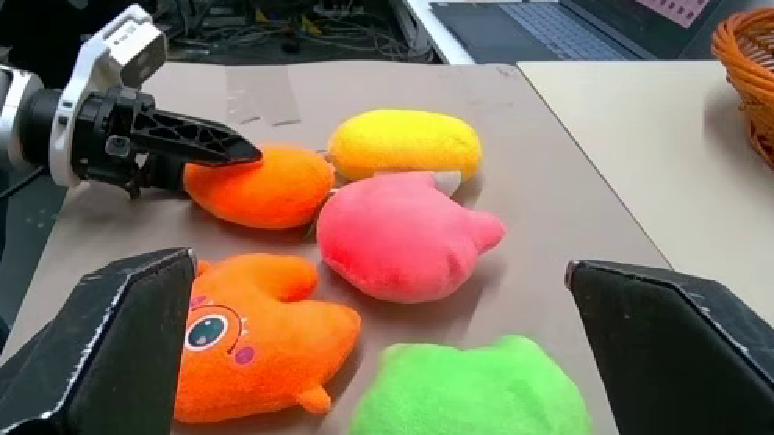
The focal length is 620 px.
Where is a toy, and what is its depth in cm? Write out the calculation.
Pixel: (261, 186)
Opposite edges: (182, 188), (332, 188)
Span in pixels = 332 - 182 = 150 px
True span ≈ 9.5 cm
Distance from the camera = focal length * true span / span in pixels = 620 * 9.5 / 150 = 39.3 cm
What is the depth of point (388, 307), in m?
0.35
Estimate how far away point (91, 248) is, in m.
0.38
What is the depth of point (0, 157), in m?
0.36
